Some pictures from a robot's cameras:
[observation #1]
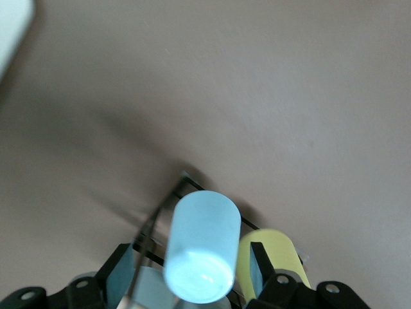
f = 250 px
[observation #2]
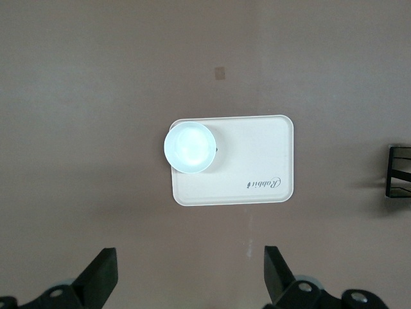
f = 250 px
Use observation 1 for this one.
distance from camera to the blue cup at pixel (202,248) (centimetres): 19.7
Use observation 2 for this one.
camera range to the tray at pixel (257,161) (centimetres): 62.6
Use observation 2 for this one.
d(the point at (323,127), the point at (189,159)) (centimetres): 34.3
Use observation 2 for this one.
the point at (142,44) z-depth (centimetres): 58.9
